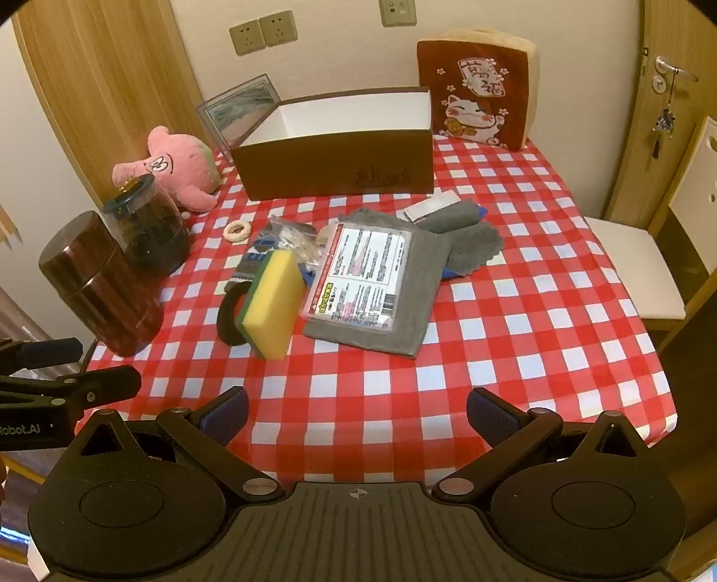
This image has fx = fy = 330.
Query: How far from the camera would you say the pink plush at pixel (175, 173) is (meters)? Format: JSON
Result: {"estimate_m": 0.519}
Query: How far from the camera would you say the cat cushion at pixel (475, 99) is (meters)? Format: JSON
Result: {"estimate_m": 0.529}
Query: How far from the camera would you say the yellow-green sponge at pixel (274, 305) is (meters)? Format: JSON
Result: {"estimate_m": 0.336}
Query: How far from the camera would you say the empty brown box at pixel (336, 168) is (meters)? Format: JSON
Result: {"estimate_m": 0.504}
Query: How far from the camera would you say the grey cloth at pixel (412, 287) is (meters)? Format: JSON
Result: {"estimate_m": 0.375}
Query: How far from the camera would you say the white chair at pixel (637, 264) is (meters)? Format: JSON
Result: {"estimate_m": 0.739}
